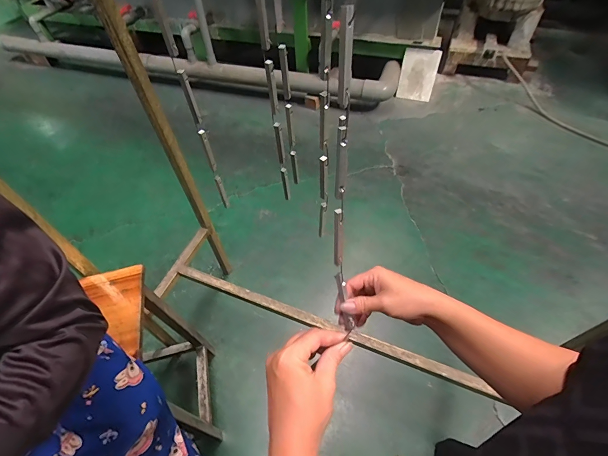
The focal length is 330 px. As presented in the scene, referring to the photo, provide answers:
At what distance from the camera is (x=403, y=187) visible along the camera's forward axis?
1.787 m

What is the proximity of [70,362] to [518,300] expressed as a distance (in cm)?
160.3

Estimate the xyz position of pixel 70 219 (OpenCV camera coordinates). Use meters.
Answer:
(-1.183, -0.042, 1.657)

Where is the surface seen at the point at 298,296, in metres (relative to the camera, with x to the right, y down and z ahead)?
(-0.023, 0.297, 1.420)

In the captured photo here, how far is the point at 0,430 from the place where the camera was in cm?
28.5

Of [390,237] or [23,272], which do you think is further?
[390,237]

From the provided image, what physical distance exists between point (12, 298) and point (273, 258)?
112.3 centimetres

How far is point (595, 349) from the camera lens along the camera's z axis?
0.802 ft

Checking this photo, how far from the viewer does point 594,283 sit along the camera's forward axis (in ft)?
4.886

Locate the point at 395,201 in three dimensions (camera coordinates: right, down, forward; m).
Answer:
(0.471, -0.135, 1.675)

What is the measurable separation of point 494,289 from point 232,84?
6.601 feet

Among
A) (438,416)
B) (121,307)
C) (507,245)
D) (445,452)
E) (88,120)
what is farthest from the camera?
(88,120)

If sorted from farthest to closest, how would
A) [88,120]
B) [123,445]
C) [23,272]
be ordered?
[88,120] > [123,445] > [23,272]

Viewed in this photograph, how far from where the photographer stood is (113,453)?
0.486m

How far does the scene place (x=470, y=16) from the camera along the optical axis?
6.910 feet

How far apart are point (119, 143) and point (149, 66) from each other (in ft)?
2.410

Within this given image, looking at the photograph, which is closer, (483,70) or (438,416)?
(438,416)

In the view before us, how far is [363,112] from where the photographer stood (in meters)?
2.084

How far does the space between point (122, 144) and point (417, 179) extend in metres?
1.802

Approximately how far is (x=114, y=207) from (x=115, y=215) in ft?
0.124

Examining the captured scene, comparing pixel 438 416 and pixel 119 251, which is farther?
pixel 119 251

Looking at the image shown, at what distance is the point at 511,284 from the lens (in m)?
1.440

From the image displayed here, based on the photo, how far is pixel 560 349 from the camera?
1.199ft
